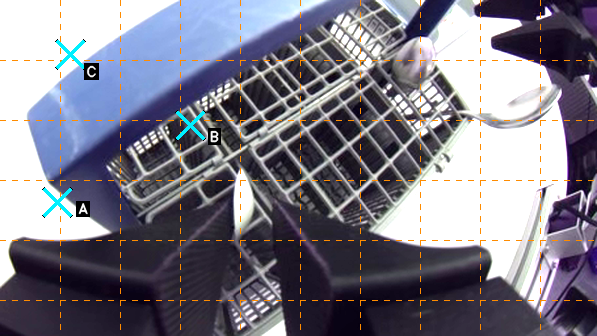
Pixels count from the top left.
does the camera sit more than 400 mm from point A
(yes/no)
no
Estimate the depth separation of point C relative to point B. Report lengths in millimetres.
95 mm
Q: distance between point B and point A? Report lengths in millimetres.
177 mm
